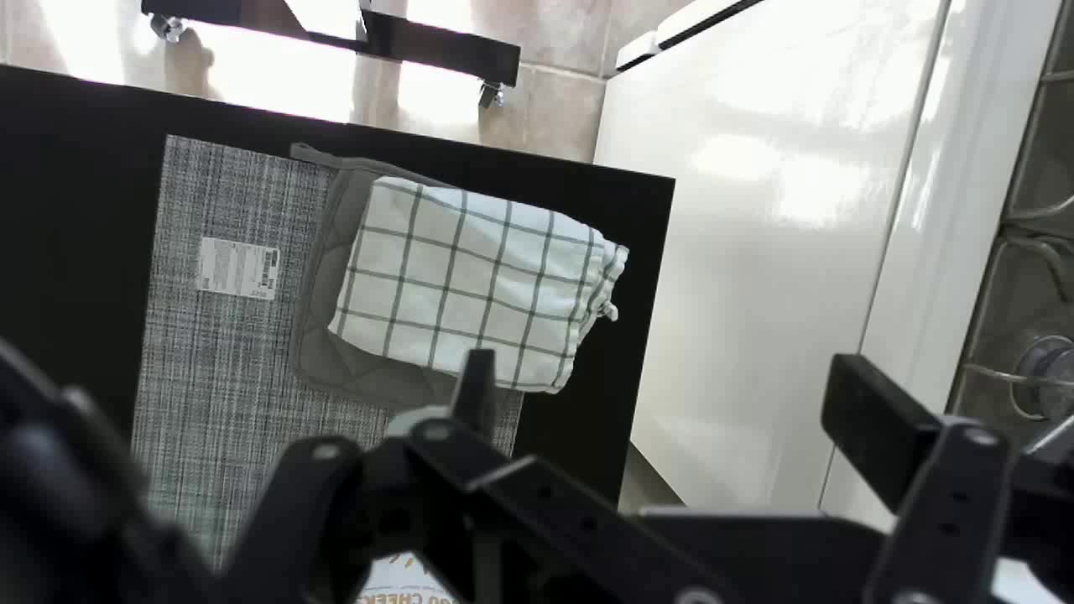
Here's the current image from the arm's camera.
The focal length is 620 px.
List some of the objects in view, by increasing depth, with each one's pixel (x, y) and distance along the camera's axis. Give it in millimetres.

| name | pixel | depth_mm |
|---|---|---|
| white checkered cloth | [435, 275] | 527 |
| gray woven placemat | [220, 400] | 537 |
| gray quilted pot holder | [319, 358] | 538 |
| white oven | [842, 169] | 568 |
| black metal stand | [379, 35] | 1116 |

